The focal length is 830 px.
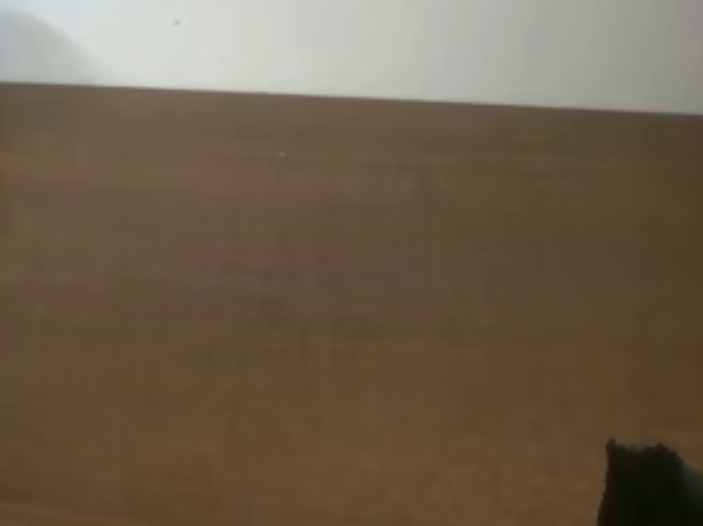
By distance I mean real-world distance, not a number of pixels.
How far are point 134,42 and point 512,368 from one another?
0.371 m

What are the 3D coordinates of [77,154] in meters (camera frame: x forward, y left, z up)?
(0.513, 0.176, 0.070)

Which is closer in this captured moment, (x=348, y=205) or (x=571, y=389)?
(x=571, y=389)

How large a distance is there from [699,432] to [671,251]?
0.141 m

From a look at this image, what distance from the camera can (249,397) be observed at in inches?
13.87

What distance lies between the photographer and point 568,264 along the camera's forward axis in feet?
1.534

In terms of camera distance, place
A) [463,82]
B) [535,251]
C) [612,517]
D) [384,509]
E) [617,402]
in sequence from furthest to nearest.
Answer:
1. [463,82]
2. [535,251]
3. [617,402]
4. [384,509]
5. [612,517]

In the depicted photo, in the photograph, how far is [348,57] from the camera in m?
0.612

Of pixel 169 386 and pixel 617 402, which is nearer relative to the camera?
pixel 169 386

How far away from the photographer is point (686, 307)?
17.56 inches

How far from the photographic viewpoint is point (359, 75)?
2.036ft

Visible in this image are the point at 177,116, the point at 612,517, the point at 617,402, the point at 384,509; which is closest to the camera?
the point at 612,517

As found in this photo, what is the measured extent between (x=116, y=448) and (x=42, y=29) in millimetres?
387

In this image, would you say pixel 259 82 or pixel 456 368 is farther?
pixel 259 82

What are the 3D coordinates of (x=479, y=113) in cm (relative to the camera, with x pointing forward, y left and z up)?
(62.3, -8.9, 10.9)

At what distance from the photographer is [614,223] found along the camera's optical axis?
0.509m

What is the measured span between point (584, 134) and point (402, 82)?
0.423 feet

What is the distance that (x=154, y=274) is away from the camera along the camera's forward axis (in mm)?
416

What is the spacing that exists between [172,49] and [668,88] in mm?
360

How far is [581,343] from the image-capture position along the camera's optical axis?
0.412 metres

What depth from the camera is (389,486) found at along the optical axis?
32.5cm

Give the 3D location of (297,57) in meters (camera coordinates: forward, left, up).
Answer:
(0.609, 0.040, 0.153)

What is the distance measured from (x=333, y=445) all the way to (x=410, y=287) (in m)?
0.117
